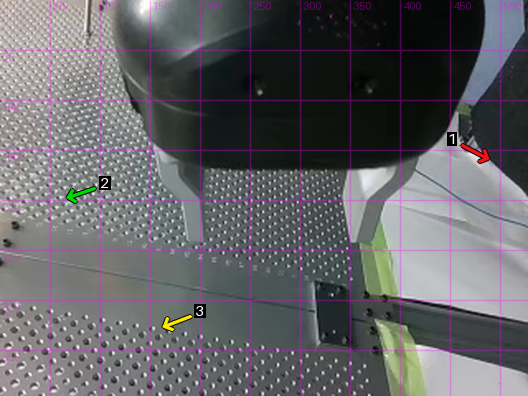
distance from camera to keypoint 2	70 centimetres.
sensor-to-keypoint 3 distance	61 centimetres.
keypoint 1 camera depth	117 centimetres.
